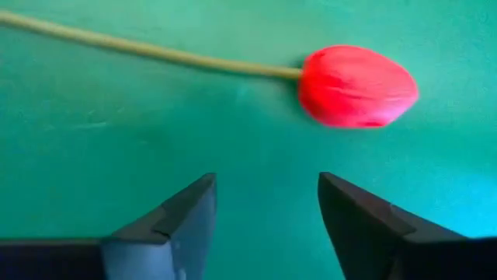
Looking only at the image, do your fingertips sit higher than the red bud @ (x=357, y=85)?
no
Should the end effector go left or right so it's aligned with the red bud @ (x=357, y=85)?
right
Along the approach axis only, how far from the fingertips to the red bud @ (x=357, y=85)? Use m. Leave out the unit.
0.018
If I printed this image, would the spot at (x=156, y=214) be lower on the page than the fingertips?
yes
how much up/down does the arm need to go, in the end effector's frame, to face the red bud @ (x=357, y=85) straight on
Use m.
up 0.038
